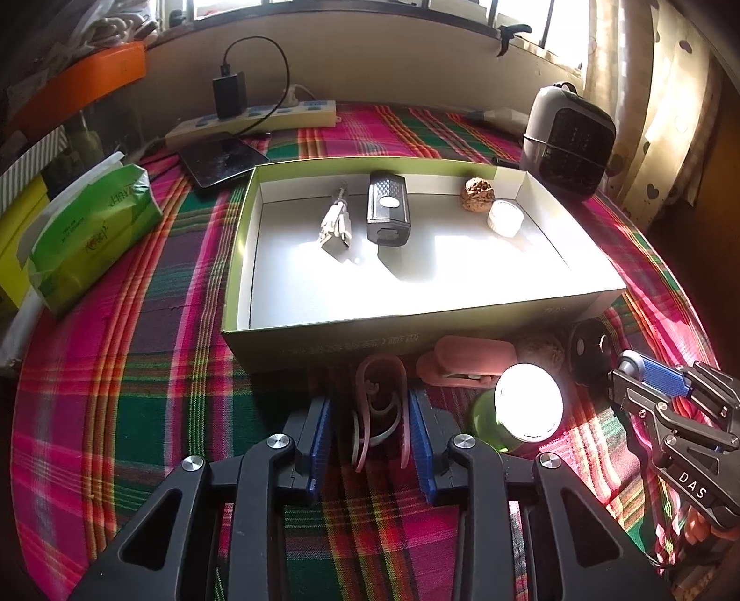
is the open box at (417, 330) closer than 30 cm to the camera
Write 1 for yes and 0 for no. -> 1
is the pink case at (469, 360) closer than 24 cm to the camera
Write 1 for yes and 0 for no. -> 1
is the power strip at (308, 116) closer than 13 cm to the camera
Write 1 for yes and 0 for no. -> 0
